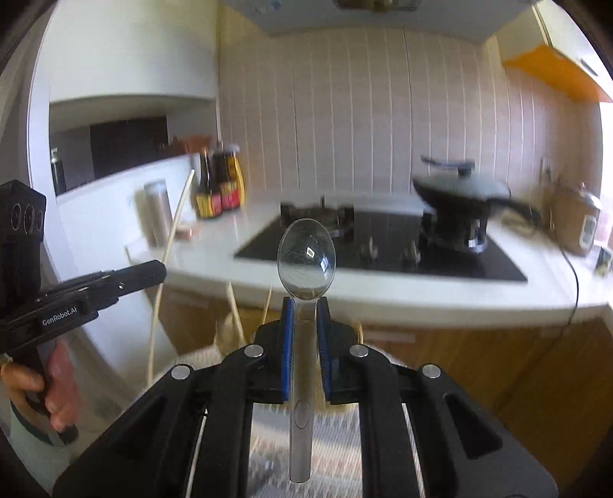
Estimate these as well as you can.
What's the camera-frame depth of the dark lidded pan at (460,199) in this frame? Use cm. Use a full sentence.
The distance from the camera to the dark lidded pan at (460,199) is 45.5 cm.
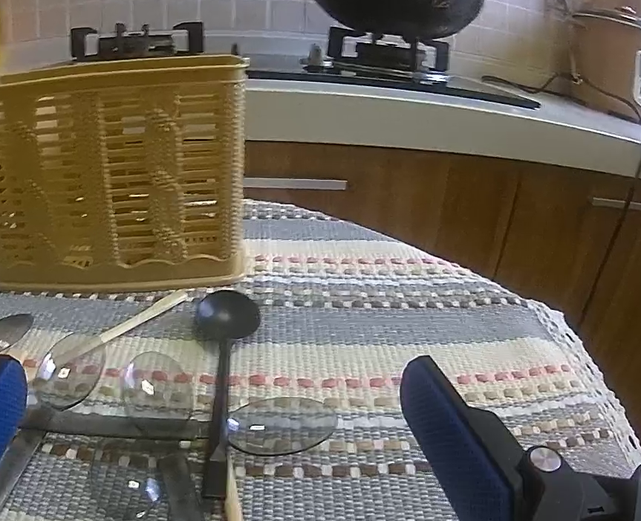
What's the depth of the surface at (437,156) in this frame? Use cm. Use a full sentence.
The distance from the camera to the surface at (437,156) is 48.4 cm.
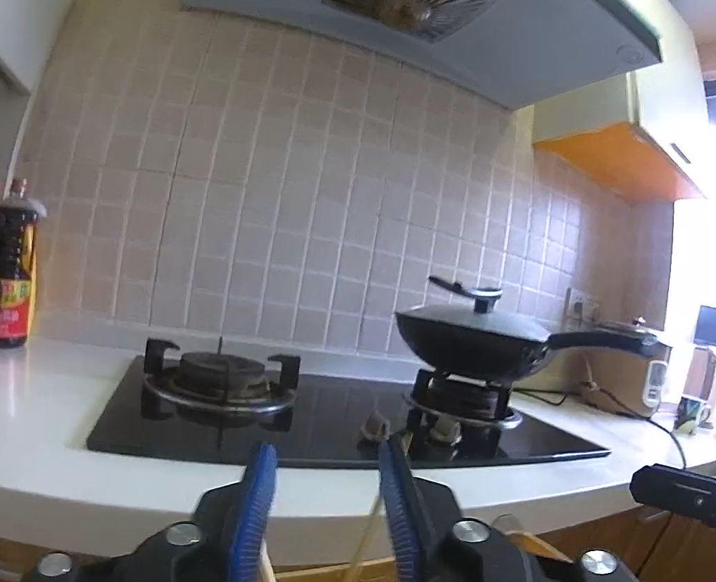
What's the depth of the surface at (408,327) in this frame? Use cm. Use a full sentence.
The distance from the camera to the surface at (408,327) is 71.6 cm.
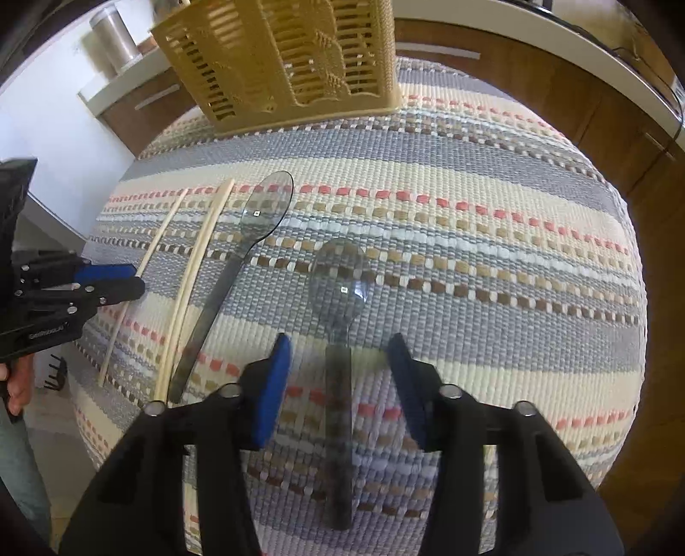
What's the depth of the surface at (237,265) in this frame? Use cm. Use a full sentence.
The distance from the camera to the surface at (237,265) is 15.8 cm.
